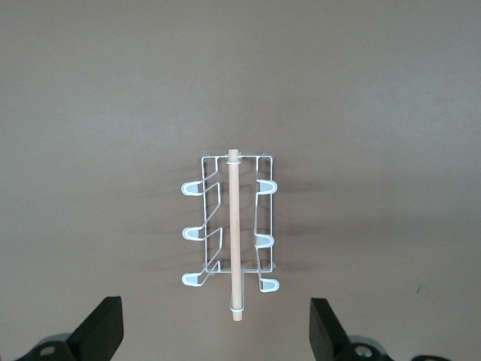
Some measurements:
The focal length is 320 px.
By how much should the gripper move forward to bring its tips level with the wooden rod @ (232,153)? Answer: 27.4 cm.
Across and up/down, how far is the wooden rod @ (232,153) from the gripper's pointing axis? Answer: 0.5 cm to the right, then 9.8 cm up.
